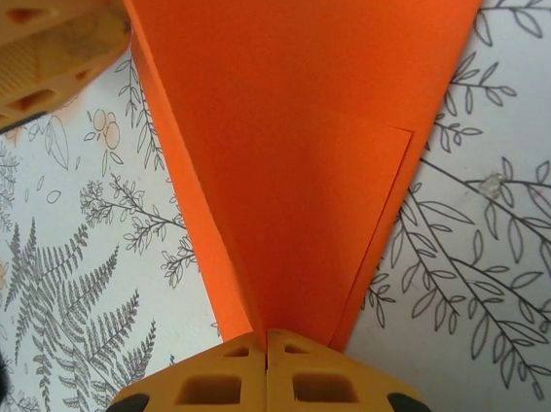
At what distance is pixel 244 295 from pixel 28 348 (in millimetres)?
154

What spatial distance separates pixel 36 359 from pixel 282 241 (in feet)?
0.52

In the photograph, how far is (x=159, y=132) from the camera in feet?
0.39

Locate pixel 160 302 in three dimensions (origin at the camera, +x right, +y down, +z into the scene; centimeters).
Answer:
(-3.7, 3.1, 12.2)

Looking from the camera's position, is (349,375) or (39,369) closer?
(349,375)

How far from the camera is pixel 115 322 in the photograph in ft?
0.45

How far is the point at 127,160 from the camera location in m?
0.13

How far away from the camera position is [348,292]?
8.4 centimetres

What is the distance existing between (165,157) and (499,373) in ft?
0.33

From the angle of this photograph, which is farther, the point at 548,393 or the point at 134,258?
the point at 134,258

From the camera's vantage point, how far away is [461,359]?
0.07 metres

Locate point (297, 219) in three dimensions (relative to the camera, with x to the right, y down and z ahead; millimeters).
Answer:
(5, 3, 86)

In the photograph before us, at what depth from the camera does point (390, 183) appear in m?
0.08

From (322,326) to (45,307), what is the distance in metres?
0.14

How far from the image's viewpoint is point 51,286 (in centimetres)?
16.5

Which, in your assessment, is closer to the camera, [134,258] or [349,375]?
[349,375]

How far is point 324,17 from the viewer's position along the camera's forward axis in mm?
80

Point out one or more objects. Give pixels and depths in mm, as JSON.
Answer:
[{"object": "creased bright orange paper sheet", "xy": [293, 124], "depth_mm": 83}]
